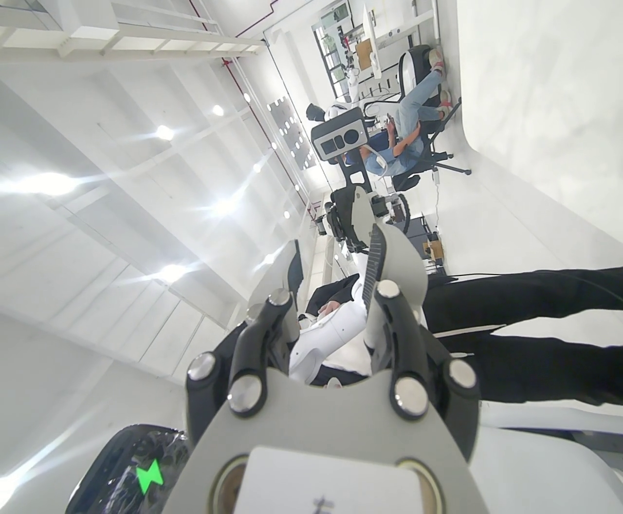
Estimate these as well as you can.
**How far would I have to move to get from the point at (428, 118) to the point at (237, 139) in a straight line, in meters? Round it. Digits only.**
5.15

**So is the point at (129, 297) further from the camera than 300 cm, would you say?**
yes

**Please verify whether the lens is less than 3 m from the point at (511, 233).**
yes

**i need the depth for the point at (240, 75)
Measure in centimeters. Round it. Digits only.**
606

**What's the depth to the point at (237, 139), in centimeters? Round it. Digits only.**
571

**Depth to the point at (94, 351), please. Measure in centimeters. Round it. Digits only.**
356

